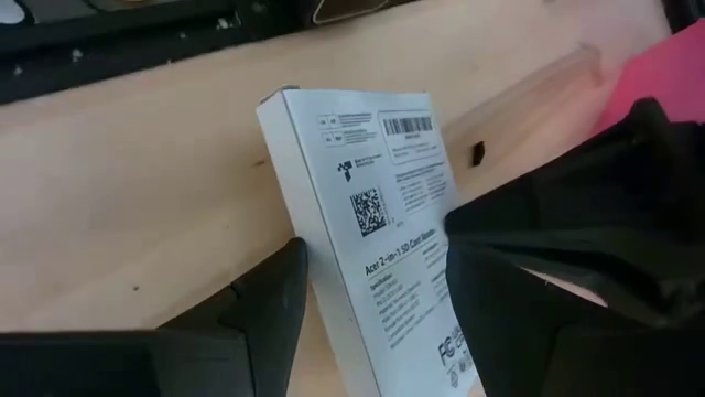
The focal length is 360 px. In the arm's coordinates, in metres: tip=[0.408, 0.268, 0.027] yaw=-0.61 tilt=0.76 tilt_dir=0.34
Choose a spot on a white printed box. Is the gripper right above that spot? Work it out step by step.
White printed box: pixel (375, 210)
Going straight down, the gripper lands at: (379, 258)
Error right in the picture ≈ -0.001 m
Error up in the picture ≈ 0.015 m
Picture right, in the arm's axes = (cos(yaw), sin(yaw)) = (cos(-0.61), sin(-0.61)) = (0.820, -0.573)
Picture up, in the arm's axes = (-sin(yaw), cos(yaw)) = (0.573, 0.820)
Move = error right × picture right + error up × picture up = -0.001 × (0.820, -0.573) + 0.015 × (0.573, 0.820) = (0.008, 0.013) m
Goal = tip + move = (0.408, 0.268) + (0.008, 0.013) = (0.416, 0.281) m
Length of the move = √(0.008² + 0.013²) = 0.015 m
Lined up (within 0.02 m)? 0.015 < 0.02, so yes
